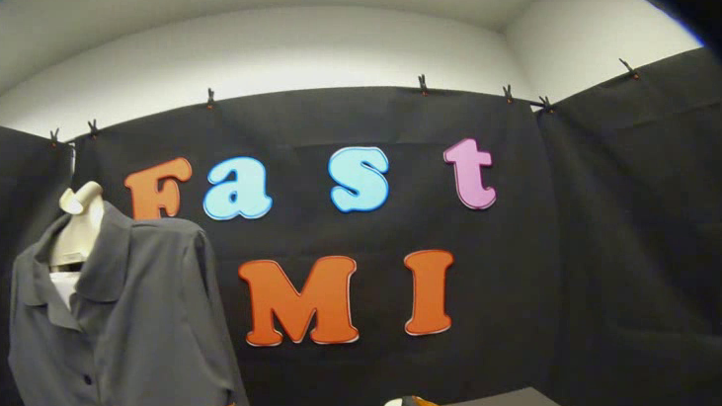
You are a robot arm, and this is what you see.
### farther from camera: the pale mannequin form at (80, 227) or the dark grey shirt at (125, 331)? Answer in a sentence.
The pale mannequin form is further.

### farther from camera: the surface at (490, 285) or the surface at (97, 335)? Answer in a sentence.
The surface at (490, 285) is further.

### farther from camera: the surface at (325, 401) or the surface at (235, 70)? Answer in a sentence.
The surface at (235, 70) is further.

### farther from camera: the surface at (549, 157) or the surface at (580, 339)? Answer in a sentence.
The surface at (549, 157) is further.

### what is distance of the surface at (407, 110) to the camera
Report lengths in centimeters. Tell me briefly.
117.5 centimetres from the camera.

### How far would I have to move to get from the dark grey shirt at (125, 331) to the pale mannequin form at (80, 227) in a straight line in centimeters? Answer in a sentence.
The distance is about 21.1 centimetres.

